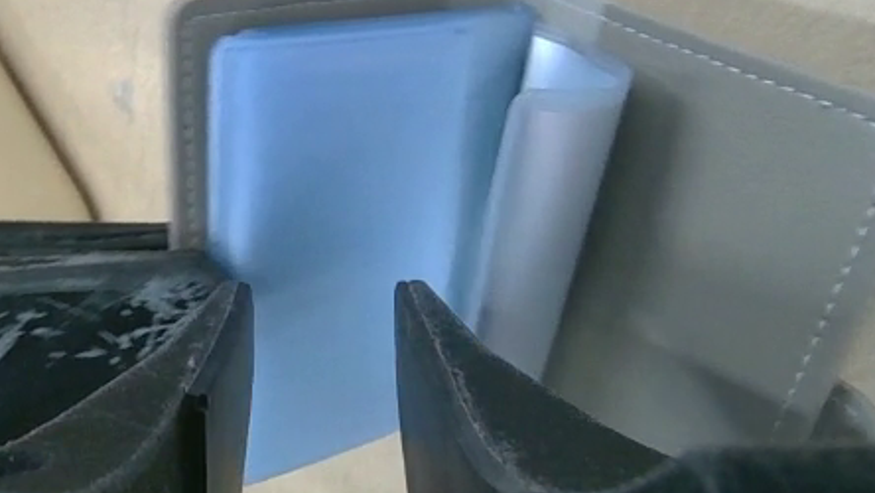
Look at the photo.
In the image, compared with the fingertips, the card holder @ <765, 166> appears higher.
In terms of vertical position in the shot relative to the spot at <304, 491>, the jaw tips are further up.
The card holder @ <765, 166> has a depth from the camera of 15.1 cm.
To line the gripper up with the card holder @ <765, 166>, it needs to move 7.9 cm right.
